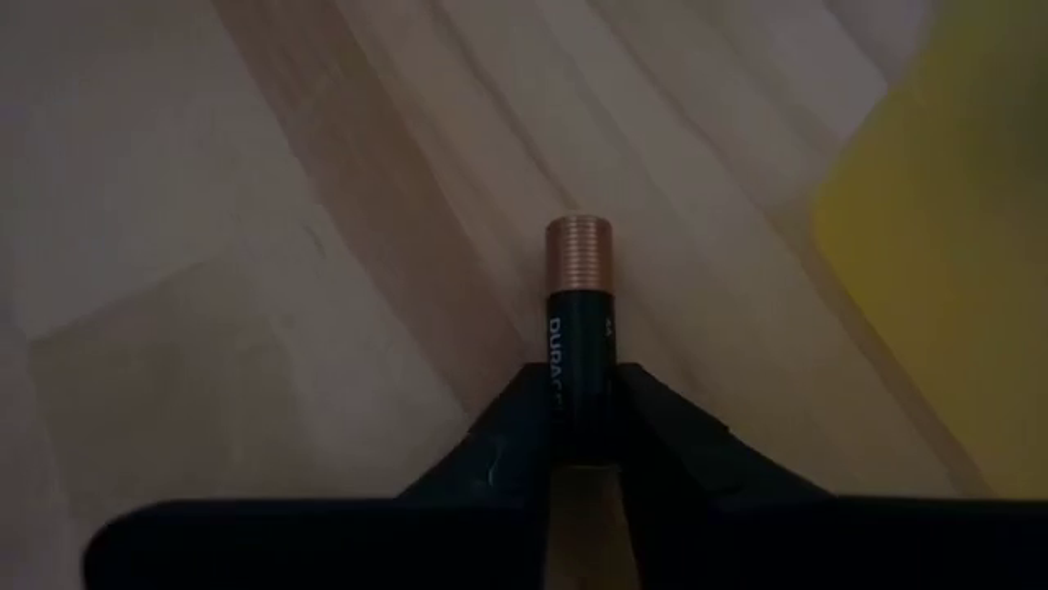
The copper-top battery at 580,320 is roughly 1.2 cm across.
The distance from the camera to the copper-top battery at 580,320 is 9.6 cm.
